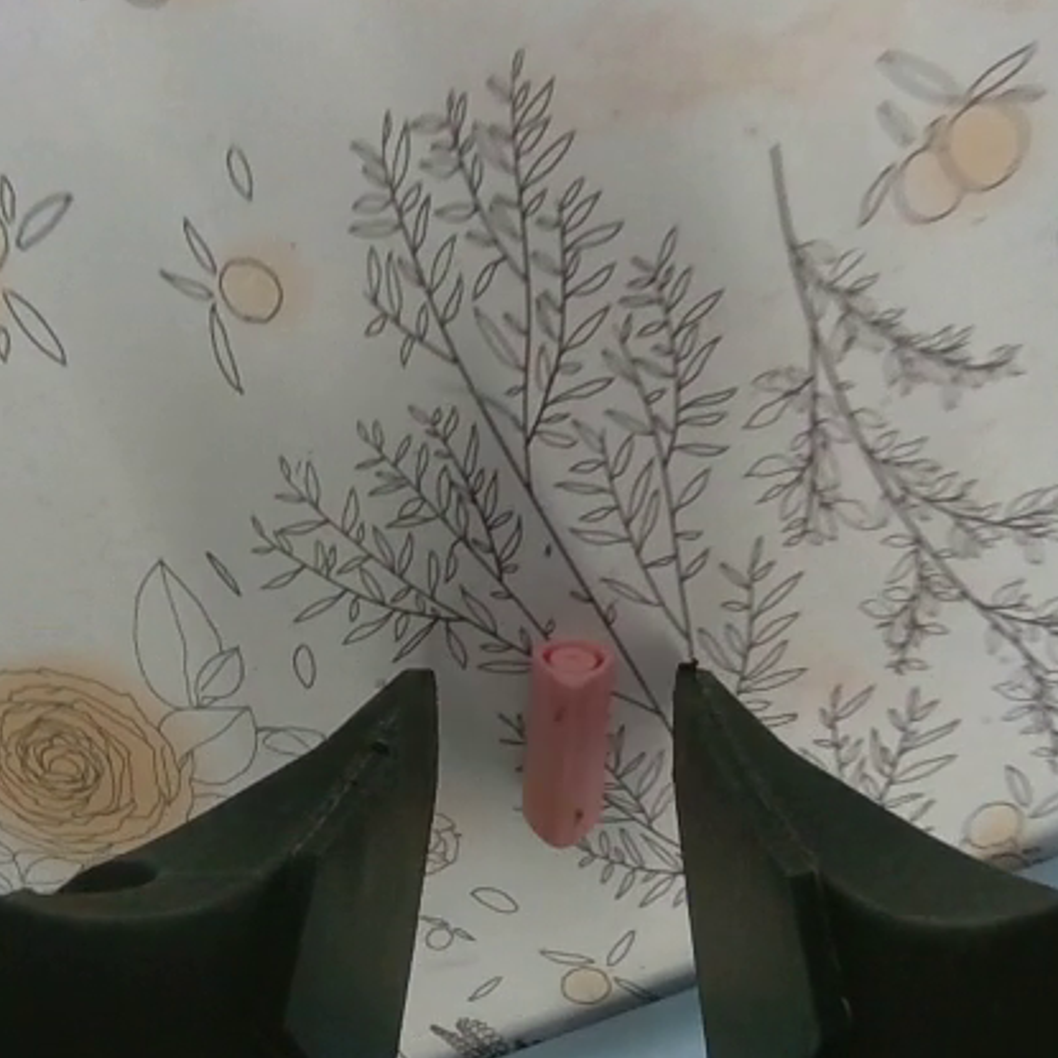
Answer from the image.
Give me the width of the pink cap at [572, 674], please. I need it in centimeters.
about 1.2 centimeters
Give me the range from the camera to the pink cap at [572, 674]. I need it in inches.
about 5.8 inches
